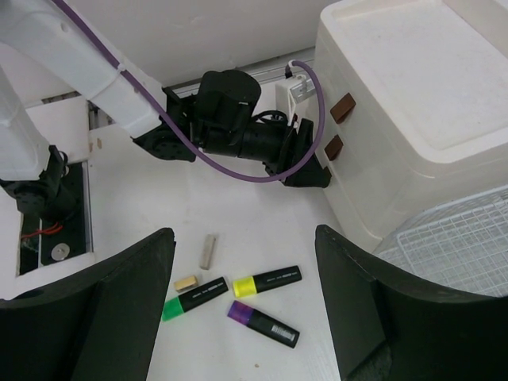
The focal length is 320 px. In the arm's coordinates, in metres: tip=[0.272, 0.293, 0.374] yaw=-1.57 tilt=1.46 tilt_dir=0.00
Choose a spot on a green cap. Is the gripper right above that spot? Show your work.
Green cap: at (171, 309)
Where the gripper would land: (255, 342)
Gap right in the picture: about -0.122 m
Gap up in the picture: about 0.043 m
Picture right, in the arm's axes = (cos(yaw), sin(yaw)) = (cos(-1.57), sin(-1.57)) = (0.001, -1.000)
Picture up, in the arm's axes = (-sin(yaw), cos(yaw)) = (1.000, 0.001)
Move = gap right * picture right + gap up * picture up = -0.122 * (0.001, -1.000) + 0.043 * (1.000, 0.001) = (0.043, 0.122) m
New position = tip + move = (0.272, 0.293) + (0.043, 0.122) = (0.315, 0.415) m
Length of the move = sqrt(0.043^2 + 0.122^2) = 0.129 m
Lined up (within 0.02 m)? 0.129 >= 0.02, so no
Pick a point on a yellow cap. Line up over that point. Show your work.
Yellow cap: at (244, 287)
Where the gripper would land: (255, 342)
Gap right in the picture: about -0.017 m
Gap up in the picture: about 0.074 m
Picture right, in the arm's axes = (cos(yaw), sin(yaw)) = (cos(-1.57), sin(-1.57)) = (0.001, -1.000)
Picture up, in the arm's axes = (-sin(yaw), cos(yaw)) = (1.000, 0.001)
Move = gap right * picture right + gap up * picture up = -0.017 * (0.001, -1.000) + 0.074 * (1.000, 0.001) = (0.074, 0.017) m
New position = tip + move = (0.272, 0.293) + (0.074, 0.017) = (0.346, 0.310) m
Length of the move = sqrt(0.074^2 + 0.017^2) = 0.076 m
Lined up before moving (within 0.02 m)? 0.076 >= 0.02, so no
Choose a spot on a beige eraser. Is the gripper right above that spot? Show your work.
Beige eraser: at (187, 283)
Where the gripper would land: (255, 342)
Gap right in the picture: about -0.101 m
Gap up in the picture: about 0.080 m
Picture right, in the arm's axes = (cos(yaw), sin(yaw)) = (cos(-1.57), sin(-1.57)) = (0.001, -1.000)
Picture up, in the arm's axes = (-sin(yaw), cos(yaw)) = (1.000, 0.001)
Move = gap right * picture right + gap up * picture up = -0.101 * (0.001, -1.000) + 0.080 * (1.000, 0.001) = (0.080, 0.101) m
New position = tip + move = (0.272, 0.293) + (0.080, 0.101) = (0.352, 0.394) m
Length of the move = sqrt(0.080^2 + 0.101^2) = 0.129 m
Lined up (within 0.02 m)? 0.129 >= 0.02, so no
